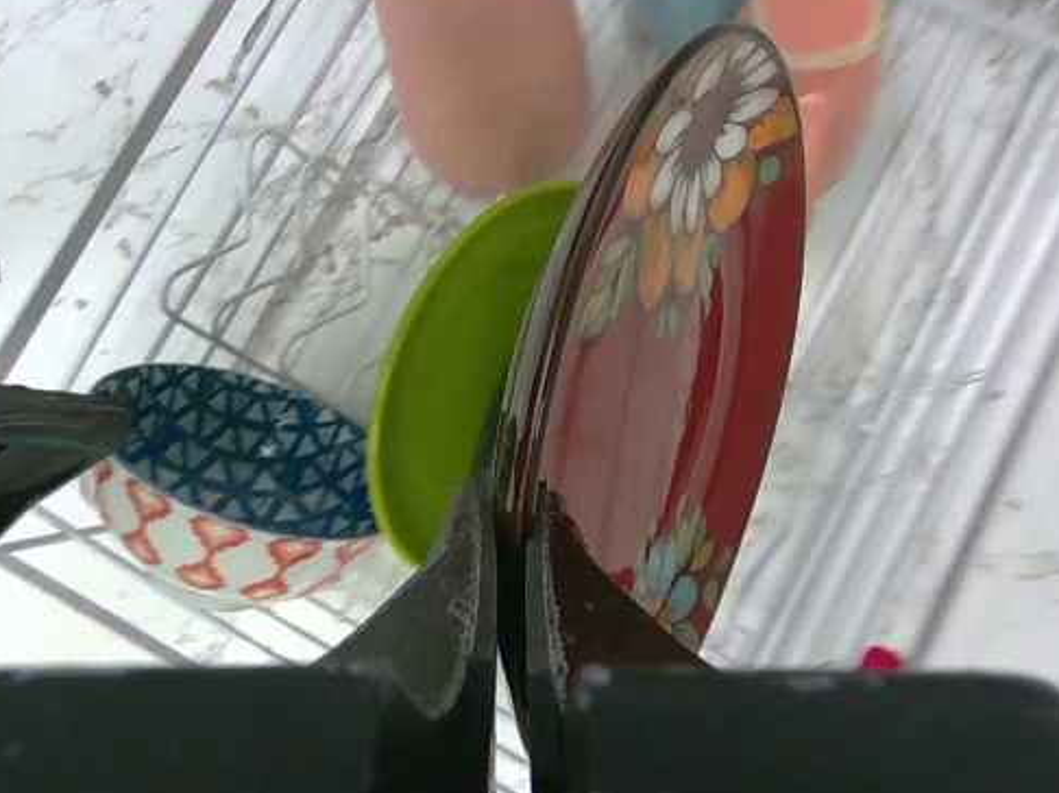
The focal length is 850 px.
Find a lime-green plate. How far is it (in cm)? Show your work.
Position in the image: (456, 358)
Edge pixels: (385, 535), (510, 196)
Size in pixels = sqrt((510 - 385)^2 + (535 - 196)^2) = 361 px
Actual size: about 11.4 cm
Distance from the camera = focal length * actual size / size in pixels = 850 * 11.4 / 361 = 26.8 cm
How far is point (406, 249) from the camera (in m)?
0.40
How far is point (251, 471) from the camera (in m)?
0.35
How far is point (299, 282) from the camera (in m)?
0.40
